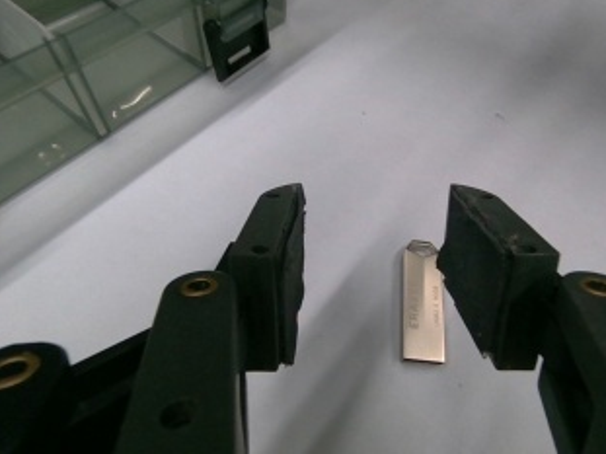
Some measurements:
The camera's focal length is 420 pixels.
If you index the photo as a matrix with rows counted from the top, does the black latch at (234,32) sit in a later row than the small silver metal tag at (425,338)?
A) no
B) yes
A

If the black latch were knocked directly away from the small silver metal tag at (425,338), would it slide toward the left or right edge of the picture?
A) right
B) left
B

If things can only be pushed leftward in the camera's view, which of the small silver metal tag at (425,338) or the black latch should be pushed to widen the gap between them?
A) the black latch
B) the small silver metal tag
A

